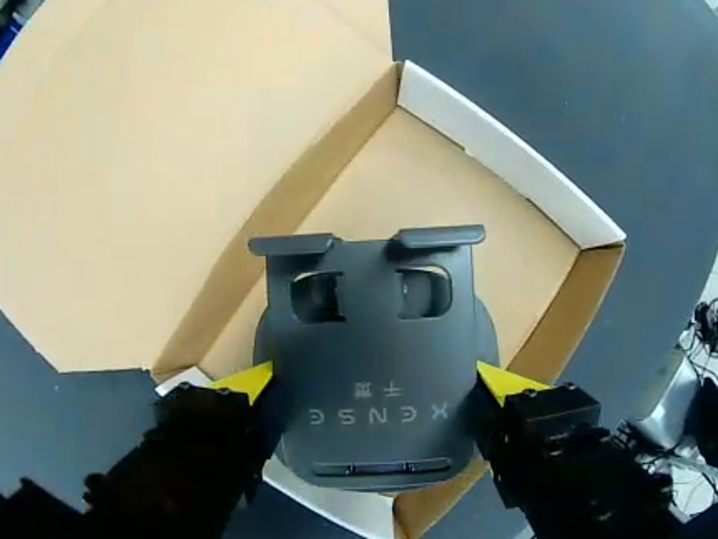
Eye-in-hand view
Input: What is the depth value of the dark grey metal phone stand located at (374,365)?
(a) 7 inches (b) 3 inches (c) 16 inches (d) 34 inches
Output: b
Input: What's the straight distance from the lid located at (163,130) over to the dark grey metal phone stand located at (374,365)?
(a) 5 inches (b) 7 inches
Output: a
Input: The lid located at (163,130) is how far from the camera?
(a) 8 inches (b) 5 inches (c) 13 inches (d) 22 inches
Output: b
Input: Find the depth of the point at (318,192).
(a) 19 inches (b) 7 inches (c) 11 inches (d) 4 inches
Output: b
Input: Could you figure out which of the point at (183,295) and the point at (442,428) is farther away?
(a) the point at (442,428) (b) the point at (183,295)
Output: b
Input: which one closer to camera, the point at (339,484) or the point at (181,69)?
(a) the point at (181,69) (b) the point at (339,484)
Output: b
